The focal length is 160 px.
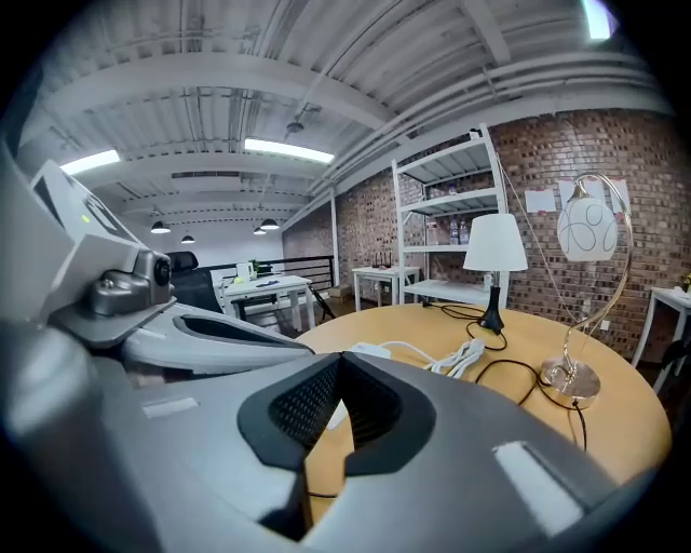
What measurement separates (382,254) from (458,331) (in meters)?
2.292

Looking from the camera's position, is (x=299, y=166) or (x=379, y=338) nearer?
(x=379, y=338)

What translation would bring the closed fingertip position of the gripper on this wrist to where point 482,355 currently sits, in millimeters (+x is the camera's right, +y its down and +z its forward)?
(351, 152, 204)

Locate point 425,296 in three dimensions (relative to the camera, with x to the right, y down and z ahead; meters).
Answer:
(1.105, 0.306, 2.066)

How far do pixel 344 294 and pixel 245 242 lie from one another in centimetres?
435.5

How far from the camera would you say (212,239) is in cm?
454.9

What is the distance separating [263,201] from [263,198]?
0.092 meters

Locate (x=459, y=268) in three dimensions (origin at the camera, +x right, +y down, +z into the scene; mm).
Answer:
(1358, -65, 1694)

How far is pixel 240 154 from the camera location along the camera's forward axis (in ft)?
6.920

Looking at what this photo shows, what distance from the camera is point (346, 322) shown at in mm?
617

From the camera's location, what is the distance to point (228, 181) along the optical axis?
8.643 ft

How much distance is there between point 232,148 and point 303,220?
10.657 feet

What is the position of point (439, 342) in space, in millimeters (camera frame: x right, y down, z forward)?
(274, 198, 408)

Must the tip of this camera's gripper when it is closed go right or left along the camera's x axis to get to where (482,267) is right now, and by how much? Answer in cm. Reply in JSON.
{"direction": "right", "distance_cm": 41.8}

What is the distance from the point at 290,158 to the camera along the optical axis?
2.630 meters

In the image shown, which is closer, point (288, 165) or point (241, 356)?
point (241, 356)

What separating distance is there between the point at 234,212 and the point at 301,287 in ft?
17.049

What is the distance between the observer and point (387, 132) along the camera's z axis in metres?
1.759

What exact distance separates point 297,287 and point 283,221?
5.145 metres

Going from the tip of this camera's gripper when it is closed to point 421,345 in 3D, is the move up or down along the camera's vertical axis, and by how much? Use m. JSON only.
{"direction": "down", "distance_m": 0.148}

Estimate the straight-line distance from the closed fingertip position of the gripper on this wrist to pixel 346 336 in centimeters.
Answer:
42.8

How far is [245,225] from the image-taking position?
206.74 inches

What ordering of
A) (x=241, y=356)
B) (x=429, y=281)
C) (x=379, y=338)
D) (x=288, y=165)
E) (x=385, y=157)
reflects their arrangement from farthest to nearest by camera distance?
(x=288, y=165), (x=385, y=157), (x=429, y=281), (x=379, y=338), (x=241, y=356)

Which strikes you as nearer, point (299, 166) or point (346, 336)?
point (346, 336)

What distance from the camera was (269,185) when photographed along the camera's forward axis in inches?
131.83

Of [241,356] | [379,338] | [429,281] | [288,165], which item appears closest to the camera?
[241,356]

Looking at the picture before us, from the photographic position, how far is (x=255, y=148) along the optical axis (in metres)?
1.508
